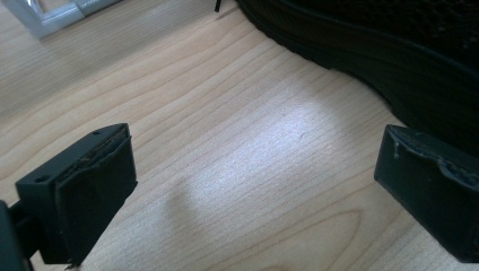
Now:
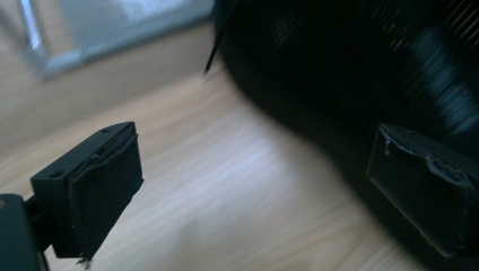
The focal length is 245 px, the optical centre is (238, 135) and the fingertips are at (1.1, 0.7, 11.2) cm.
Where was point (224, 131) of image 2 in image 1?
[242, 73]
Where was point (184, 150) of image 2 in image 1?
[198, 98]
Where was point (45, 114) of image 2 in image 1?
[47, 73]
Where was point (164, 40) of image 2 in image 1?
out of view
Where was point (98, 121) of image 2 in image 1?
[103, 76]
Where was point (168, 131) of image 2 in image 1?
[179, 79]
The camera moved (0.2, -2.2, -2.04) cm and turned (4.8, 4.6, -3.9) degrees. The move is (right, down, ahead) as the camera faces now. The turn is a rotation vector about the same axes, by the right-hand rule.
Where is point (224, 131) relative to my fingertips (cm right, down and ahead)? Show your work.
Match in image 1: (242, 73)
Lens distortion: small
Without the rotation = (242, 73) rotated by (-4.8, -4.6, 3.9) degrees = (226, 94)
Shift in y = 94 - 131 = -37 px
Pixels from centre = 94 - 135 = -41 px
Depth = (focal length * move down - pixels from centre * move ahead) / shift = (245 * (-2.2) - (-41) * (-2.04)) / (-37) = (-539 - 83.64) / (-37) = -622.64 / (-37) = 16.8 cm
Right of the camera = (x - centre x) * depth / focal length = (224 - 238) * 16.8 / 245 = -1.0 cm
Down from the camera = (y - centre y) * depth / focal length = (131 - 135) * 16.8 / 245 = -0.3 cm
Offset = (right, down, depth) - fingertips = (-1.0, -0.3, 16.8) - (1.1, 0.7, 11.2) = (-2.1, -1.0, 5.6) cm
Between the fingers? no
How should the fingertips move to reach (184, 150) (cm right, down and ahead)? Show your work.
Match in image 1: (198, 98)
Lens distortion: small
Without the rotation = (198, 98) rotated by (-4.8, -4.6, 3.9) degrees = (180, 115)
Shift in y = 115 - 150 = -35 px
Pixels from centre = 115 - 135 = -20 px
Depth = (focal length * move down - pixels from centre * move ahead) / shift = (245 * (-2.2) - (-20) * (-2.04)) / (-35) = (-539 - 40.8) / (-35) = -579.8 / (-35) = 16.6 cm
Right of the camera = (x - centre x) * depth / focal length = (184 - 238) * 16.6 / 245 = -3.7 cm
Down from the camera = (y - centre y) * depth / focal length = (150 - 135) * 16.6 / 245 = 1.0 cm
Offset = (right, down, depth) - fingertips = (-3.7, 1.0, 16.6) - (1.1, 0.7, 11.2) = (-4.8, 0.3, 5.4) cm
Between the fingers? no
